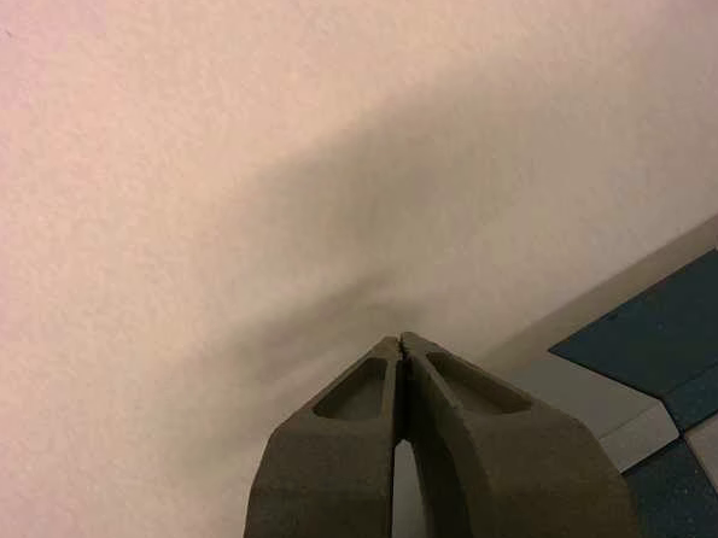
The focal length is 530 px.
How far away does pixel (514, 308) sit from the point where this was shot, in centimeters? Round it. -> 20 cm
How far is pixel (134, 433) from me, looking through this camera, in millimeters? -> 205 mm
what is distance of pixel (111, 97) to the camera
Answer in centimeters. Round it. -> 20 cm
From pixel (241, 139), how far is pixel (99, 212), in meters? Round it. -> 0.06 m
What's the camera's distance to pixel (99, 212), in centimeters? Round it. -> 20 cm
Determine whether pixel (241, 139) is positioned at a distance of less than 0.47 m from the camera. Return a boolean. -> True
